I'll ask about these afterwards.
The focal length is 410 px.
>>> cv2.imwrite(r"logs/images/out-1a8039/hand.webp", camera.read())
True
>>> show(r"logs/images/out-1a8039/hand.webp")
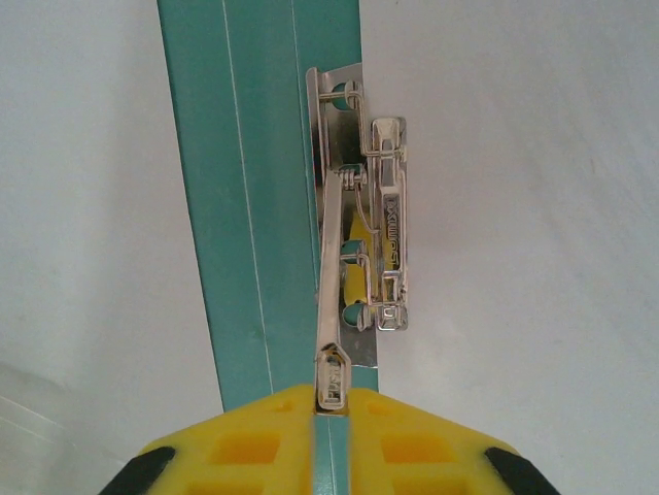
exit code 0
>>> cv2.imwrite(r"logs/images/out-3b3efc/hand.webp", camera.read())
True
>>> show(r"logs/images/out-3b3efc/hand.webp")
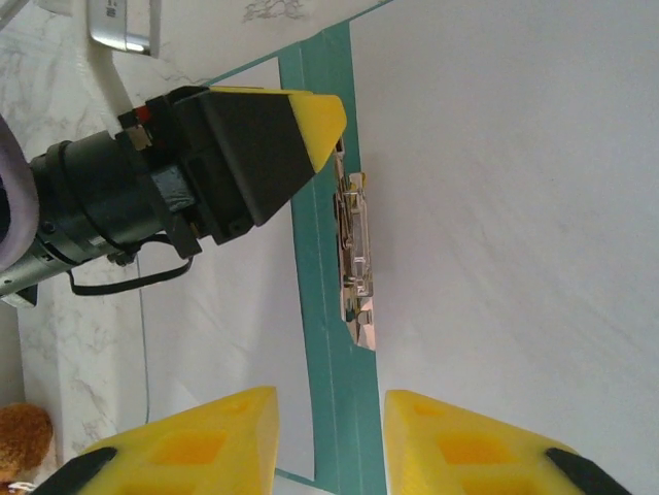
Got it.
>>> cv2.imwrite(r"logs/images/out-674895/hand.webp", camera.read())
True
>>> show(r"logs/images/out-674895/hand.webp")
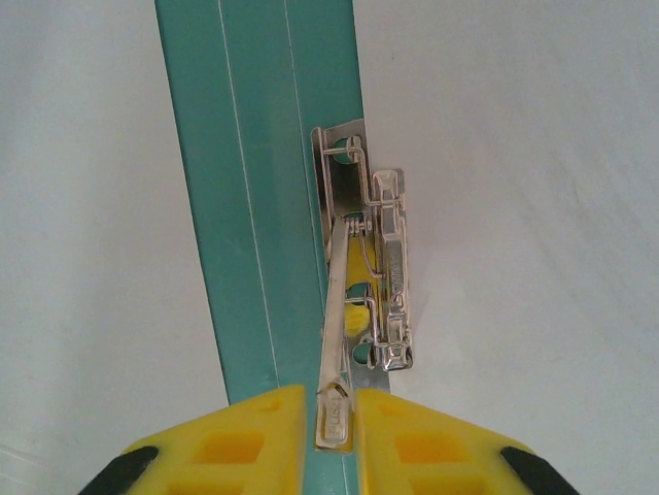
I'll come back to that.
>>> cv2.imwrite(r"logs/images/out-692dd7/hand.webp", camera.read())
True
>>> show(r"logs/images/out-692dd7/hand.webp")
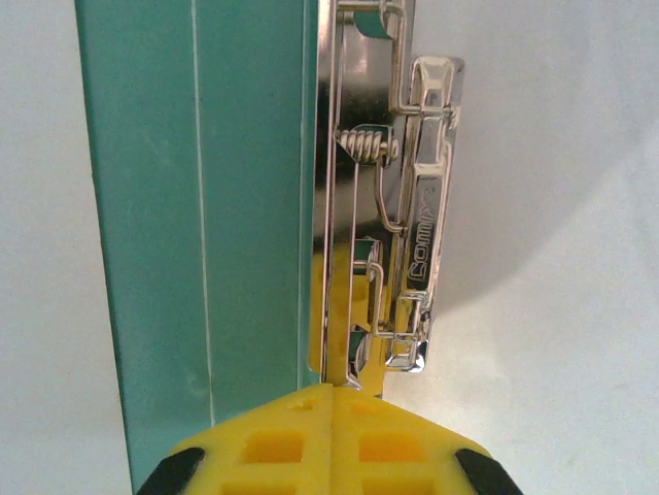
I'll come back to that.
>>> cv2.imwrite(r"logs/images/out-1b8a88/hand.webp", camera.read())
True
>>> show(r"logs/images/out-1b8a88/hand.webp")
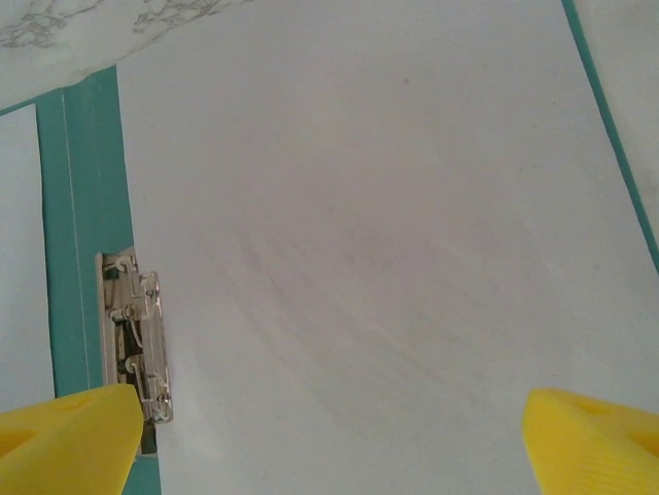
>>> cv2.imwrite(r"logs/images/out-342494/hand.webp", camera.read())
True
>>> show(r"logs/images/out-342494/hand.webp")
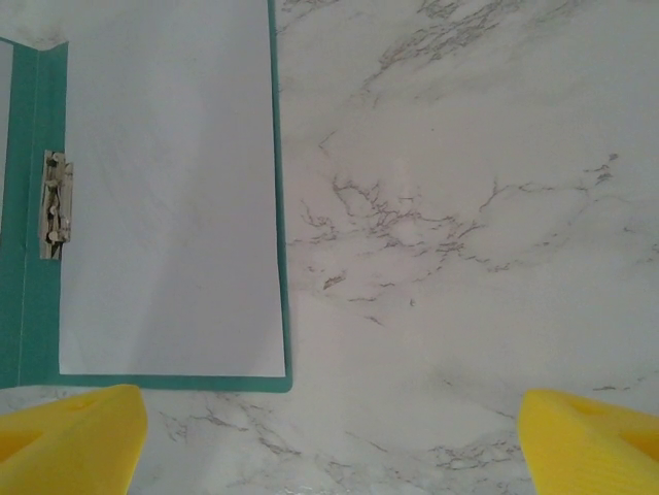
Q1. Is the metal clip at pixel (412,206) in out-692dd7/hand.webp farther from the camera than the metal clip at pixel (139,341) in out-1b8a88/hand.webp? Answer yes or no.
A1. no

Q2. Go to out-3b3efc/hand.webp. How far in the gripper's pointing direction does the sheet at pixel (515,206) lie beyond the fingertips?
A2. about 12.2 centimetres

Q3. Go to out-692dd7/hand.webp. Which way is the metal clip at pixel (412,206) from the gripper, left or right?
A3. right

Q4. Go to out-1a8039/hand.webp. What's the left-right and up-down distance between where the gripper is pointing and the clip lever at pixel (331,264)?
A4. 0.0 centimetres left / 2.6 centimetres up

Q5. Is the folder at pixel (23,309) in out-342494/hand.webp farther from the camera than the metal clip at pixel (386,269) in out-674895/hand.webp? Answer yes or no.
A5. yes

